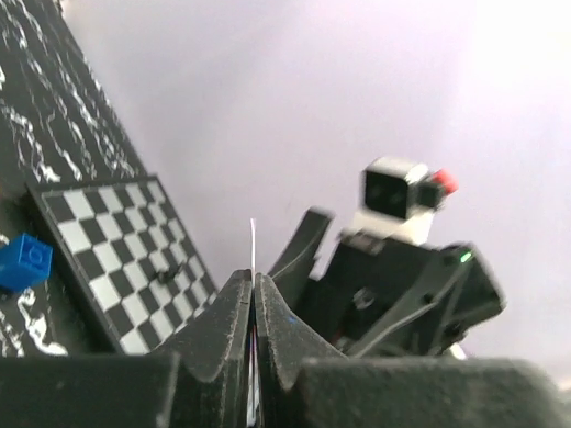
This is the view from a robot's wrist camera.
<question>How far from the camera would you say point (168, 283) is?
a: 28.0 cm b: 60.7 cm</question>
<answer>b: 60.7 cm</answer>
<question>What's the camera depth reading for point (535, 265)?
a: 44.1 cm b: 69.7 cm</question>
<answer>b: 69.7 cm</answer>
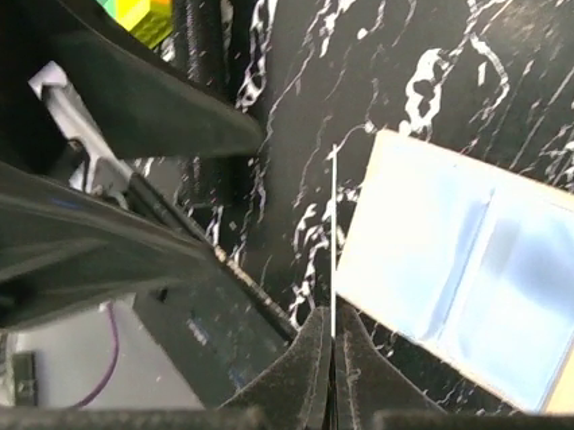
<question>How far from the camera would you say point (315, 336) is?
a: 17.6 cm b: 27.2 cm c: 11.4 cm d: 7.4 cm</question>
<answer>c: 11.4 cm</answer>
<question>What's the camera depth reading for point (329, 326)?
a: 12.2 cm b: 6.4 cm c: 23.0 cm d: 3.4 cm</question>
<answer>a: 12.2 cm</answer>
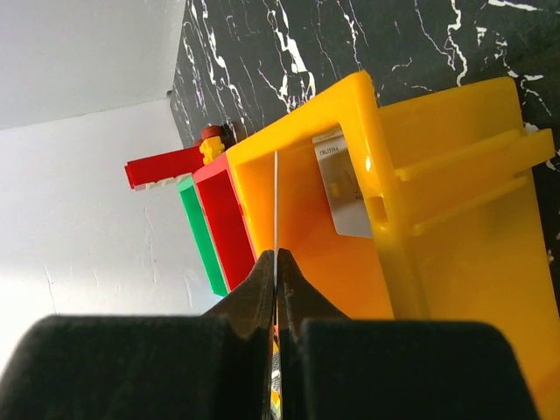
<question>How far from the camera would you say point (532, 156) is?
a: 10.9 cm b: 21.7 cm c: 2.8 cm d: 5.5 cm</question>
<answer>a: 10.9 cm</answer>
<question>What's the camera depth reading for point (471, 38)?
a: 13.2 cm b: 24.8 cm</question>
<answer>a: 13.2 cm</answer>
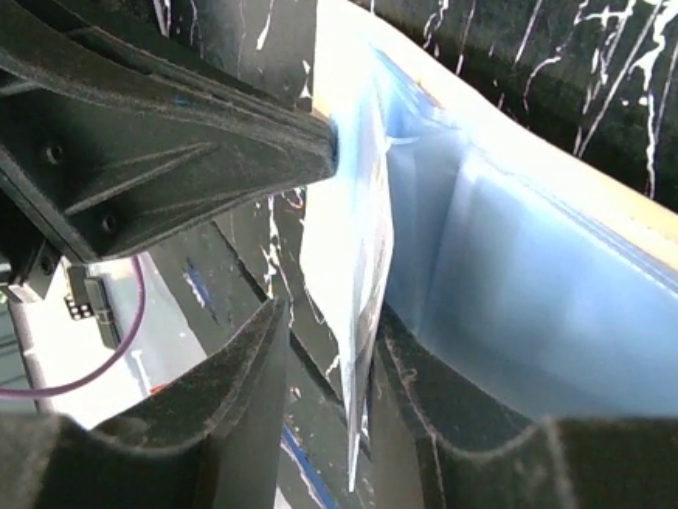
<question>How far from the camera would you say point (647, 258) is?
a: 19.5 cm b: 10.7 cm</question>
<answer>b: 10.7 cm</answer>
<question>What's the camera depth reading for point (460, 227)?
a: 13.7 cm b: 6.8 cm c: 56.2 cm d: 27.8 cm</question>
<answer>a: 13.7 cm</answer>
